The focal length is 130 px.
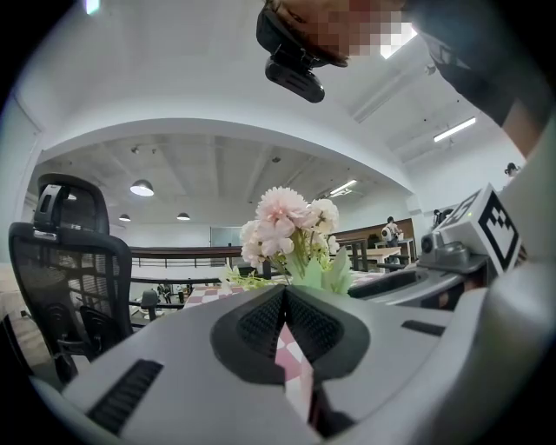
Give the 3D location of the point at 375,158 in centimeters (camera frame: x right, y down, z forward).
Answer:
(197.1, -129.9, 216.7)

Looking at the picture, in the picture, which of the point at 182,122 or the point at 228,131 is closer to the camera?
the point at 182,122

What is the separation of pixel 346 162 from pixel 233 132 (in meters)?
1.82

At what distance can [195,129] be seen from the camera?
0.99 m

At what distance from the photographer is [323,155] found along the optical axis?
1.75 meters

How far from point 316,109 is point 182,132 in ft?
6.20

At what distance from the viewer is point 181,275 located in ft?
11.91

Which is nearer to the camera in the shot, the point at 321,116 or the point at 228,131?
the point at 228,131

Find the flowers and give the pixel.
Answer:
[287, 227]

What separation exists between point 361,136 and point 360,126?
0.25 meters

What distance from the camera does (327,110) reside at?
171.8 centimetres

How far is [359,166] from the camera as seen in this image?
2.08 m

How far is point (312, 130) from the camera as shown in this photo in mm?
1500

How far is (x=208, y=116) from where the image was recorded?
3.066 ft

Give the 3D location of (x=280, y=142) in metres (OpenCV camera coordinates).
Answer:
(0.011, -0.950, 1.412)

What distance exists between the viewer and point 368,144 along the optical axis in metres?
2.10

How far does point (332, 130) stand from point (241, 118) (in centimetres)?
139.5

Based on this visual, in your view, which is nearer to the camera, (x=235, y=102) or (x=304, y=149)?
(x=235, y=102)
